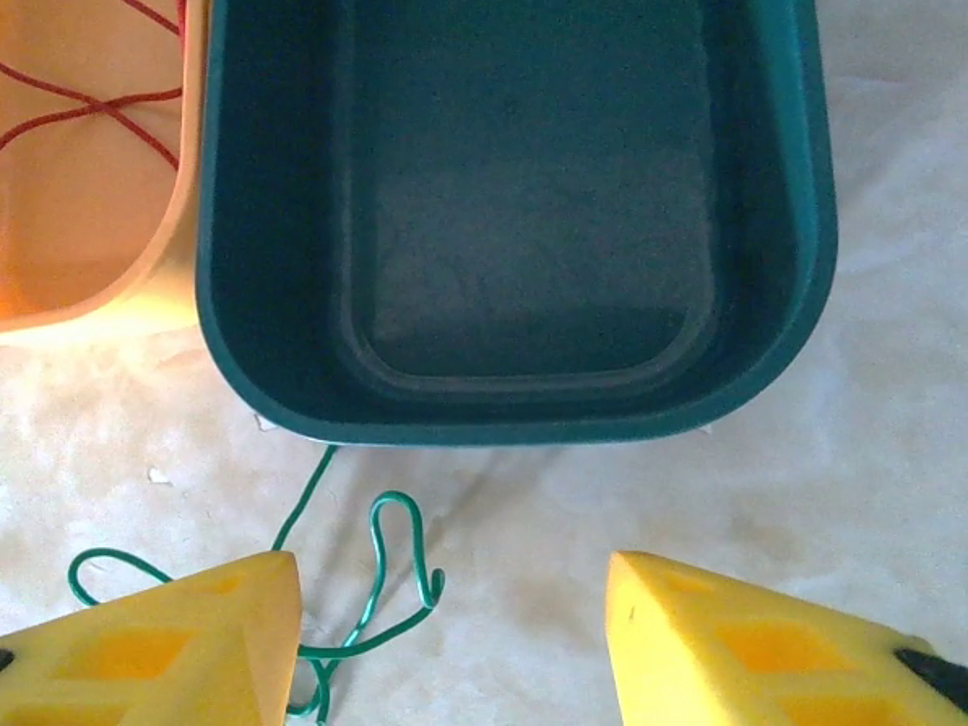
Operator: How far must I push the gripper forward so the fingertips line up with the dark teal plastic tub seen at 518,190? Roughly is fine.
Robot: Approx. 16 centimetres.
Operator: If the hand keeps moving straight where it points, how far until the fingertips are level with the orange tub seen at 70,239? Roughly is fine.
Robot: Approx. 20 centimetres.
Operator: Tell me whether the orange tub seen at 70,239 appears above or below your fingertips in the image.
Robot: Above.
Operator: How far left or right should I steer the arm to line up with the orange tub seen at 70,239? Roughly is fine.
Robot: Left: 16 centimetres.
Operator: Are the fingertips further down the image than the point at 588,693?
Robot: No.
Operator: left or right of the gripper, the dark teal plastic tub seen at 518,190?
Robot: Right.
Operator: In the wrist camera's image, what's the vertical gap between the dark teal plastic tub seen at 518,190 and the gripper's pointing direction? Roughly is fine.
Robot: Up: 2 centimetres.
